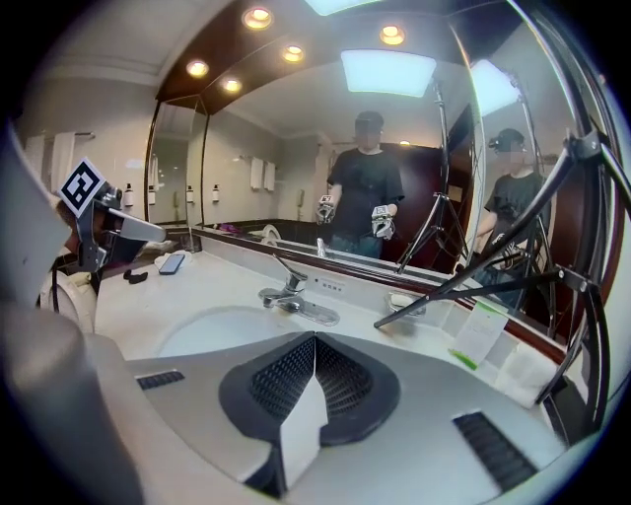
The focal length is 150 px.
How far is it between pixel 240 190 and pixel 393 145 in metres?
1.787

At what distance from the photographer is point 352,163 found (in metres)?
0.928

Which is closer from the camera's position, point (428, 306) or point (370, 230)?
point (428, 306)

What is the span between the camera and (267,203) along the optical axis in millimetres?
1905

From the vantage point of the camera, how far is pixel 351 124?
150.4cm

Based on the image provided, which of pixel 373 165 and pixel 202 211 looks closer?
pixel 373 165

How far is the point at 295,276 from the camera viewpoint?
38.1 cm

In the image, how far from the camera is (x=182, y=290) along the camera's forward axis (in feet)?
1.335

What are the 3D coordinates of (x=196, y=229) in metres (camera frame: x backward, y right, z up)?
(-0.770, -0.746, 0.160)

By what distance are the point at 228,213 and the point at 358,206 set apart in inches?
52.82

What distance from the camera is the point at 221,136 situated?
1103 millimetres

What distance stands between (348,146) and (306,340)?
2324 mm

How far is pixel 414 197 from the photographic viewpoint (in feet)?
4.529

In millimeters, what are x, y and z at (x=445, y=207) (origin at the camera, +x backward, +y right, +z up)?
(-478, 519, 193)

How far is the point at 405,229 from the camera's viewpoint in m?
1.500

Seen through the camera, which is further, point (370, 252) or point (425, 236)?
point (370, 252)

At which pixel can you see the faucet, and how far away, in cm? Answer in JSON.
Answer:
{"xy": [289, 293], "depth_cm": 37.3}

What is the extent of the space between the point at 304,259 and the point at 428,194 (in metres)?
1.645
